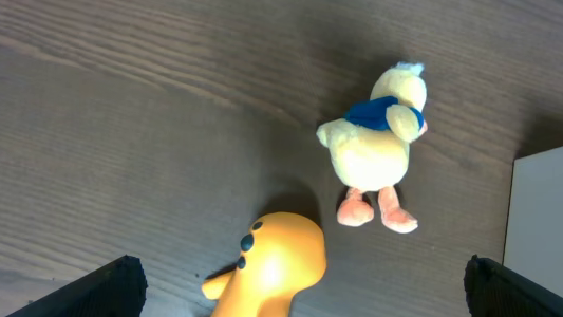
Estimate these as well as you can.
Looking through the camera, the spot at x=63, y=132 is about 33 centimetres away.
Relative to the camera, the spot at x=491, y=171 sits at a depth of 33 centimetres.
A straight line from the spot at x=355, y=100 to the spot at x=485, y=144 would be 14 centimetres long.
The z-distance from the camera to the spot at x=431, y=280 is 31 centimetres.
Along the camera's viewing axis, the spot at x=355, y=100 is 34 centimetres out.
